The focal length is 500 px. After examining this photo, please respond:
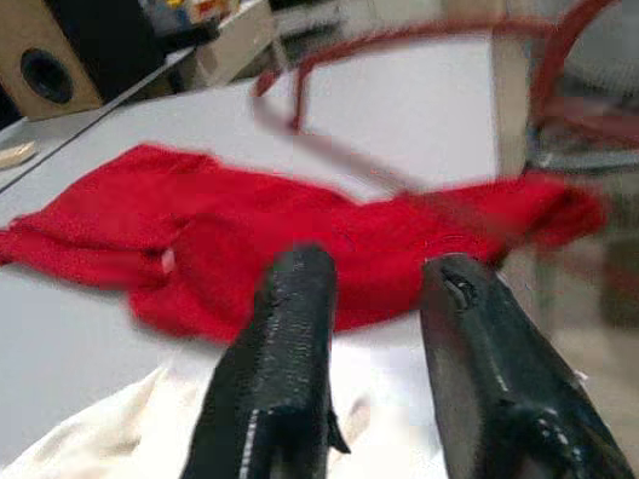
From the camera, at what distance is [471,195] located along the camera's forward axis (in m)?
0.327

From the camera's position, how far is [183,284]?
358 millimetres

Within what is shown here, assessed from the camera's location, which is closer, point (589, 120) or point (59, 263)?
point (589, 120)

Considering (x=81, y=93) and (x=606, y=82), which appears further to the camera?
(x=81, y=93)

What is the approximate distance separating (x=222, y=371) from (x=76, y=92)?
1.065m

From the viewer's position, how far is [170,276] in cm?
37.0

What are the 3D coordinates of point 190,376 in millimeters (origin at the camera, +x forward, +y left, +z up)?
(318, 82, -88)

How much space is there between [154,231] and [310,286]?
36.2 cm

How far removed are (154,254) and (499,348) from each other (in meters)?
0.369

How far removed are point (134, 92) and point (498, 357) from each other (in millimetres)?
1080

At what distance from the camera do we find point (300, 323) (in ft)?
0.230

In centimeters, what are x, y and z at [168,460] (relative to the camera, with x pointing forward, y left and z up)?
(22.3, 6.7, -9.9)

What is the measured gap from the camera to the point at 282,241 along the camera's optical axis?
0.340 meters

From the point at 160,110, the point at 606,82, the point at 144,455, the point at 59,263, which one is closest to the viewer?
the point at 606,82

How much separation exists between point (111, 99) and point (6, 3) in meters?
0.230

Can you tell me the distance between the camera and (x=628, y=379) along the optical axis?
3.163 feet

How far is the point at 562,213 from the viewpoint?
0.976 ft

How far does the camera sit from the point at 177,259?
36.3 centimetres

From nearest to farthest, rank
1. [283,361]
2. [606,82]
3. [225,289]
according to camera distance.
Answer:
1. [283,361]
2. [606,82]
3. [225,289]

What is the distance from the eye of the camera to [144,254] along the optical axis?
0.404 meters

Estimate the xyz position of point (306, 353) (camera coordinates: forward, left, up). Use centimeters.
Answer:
(6.5, 0.2, -1.5)

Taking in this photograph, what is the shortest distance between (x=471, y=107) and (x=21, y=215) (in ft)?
1.760

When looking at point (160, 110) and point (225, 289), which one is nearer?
point (225, 289)
